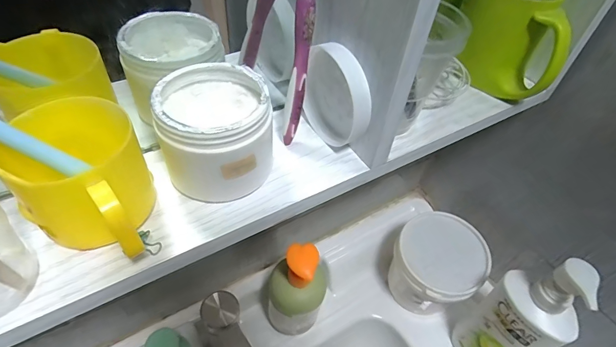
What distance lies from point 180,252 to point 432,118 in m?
0.248

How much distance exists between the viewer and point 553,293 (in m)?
0.397

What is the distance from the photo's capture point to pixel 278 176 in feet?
0.945

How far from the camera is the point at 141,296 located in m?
0.463

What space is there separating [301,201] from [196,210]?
7.5 centimetres

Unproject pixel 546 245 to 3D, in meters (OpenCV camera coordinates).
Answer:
(0.321, 0.098, 0.508)

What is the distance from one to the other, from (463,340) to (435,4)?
0.483 m

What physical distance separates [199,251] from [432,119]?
0.235 m

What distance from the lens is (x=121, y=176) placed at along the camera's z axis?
21.8 centimetres

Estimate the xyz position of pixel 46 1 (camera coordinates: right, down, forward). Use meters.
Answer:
(-0.392, -0.258, 0.565)

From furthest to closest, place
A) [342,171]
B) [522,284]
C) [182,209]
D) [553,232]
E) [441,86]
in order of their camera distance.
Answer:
1. [553,232]
2. [522,284]
3. [441,86]
4. [342,171]
5. [182,209]

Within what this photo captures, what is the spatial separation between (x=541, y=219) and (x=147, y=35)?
51.3 cm

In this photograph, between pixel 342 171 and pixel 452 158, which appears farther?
pixel 452 158

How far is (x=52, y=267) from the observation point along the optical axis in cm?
23.2

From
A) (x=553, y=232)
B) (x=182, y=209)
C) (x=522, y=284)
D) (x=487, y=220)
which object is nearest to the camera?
(x=182, y=209)

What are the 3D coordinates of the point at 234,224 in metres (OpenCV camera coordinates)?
(-0.052, 0.036, 0.264)

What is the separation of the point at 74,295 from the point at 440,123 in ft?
1.022

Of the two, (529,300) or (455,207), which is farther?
(455,207)

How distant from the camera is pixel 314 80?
1.057 feet

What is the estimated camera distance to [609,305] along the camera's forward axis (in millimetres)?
455

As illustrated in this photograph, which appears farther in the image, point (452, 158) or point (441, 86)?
point (452, 158)

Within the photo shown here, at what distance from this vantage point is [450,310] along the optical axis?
59.4cm

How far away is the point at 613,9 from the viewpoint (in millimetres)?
339
